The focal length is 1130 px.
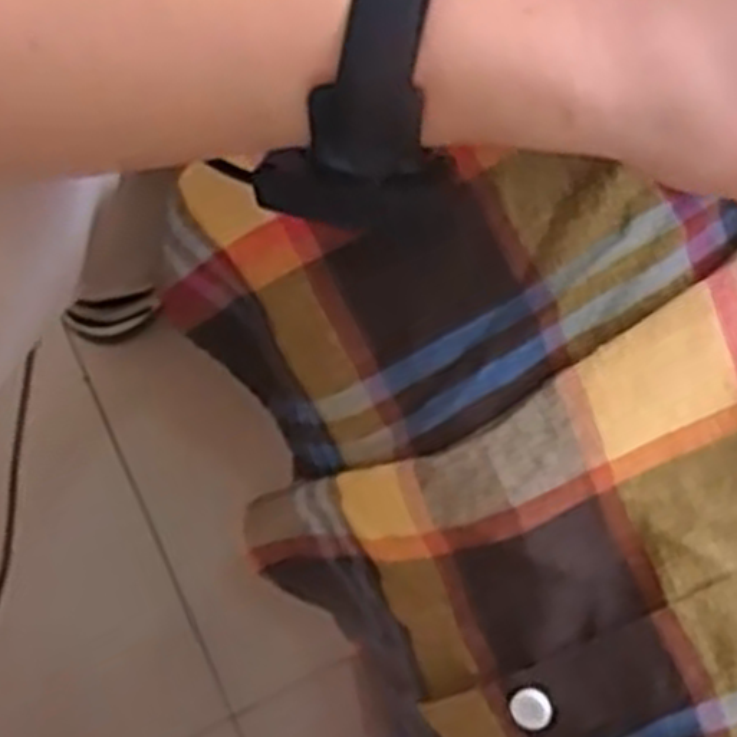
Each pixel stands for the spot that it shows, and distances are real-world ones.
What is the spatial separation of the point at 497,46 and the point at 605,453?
0.569ft

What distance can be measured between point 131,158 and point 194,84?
0.041 m

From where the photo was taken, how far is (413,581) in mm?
467

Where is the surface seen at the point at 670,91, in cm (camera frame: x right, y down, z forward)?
(9.6, -8.8, 34.4)

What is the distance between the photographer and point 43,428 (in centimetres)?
97.1

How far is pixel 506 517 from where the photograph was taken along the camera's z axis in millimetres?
435

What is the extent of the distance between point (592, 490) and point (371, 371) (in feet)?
0.322

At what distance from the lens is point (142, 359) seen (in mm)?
969

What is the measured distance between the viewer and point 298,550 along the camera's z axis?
1.734 ft

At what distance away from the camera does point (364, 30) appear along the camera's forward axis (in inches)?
13.34

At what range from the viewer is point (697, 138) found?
1.163 feet

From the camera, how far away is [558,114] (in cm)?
34.5

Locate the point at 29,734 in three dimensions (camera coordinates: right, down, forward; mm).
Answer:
(-263, 283, 970)

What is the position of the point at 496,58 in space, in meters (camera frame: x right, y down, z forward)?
(0.039, -0.095, 0.333)

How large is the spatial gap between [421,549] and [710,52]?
222mm

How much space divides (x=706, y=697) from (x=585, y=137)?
8.48 inches

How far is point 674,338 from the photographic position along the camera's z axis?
43.0 centimetres

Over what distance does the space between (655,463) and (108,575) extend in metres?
0.651
